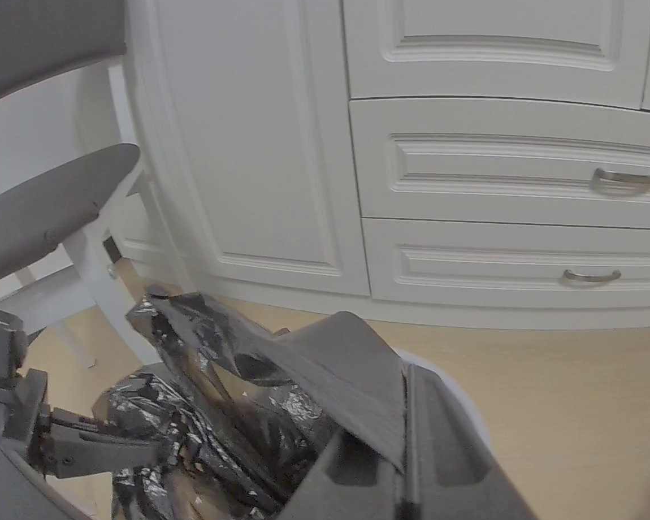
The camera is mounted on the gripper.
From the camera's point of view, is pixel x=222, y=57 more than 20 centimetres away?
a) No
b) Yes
b) Yes
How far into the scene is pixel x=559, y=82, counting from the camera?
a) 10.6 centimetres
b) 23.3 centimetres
b) 23.3 centimetres
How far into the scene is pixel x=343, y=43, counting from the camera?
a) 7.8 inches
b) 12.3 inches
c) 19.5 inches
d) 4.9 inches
b) 12.3 inches
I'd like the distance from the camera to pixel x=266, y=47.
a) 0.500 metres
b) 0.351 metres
b) 0.351 metres
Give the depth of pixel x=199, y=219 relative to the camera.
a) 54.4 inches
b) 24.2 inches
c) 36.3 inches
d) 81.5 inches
b) 24.2 inches
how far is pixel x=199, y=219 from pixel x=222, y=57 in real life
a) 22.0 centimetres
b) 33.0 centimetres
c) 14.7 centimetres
b) 33.0 centimetres
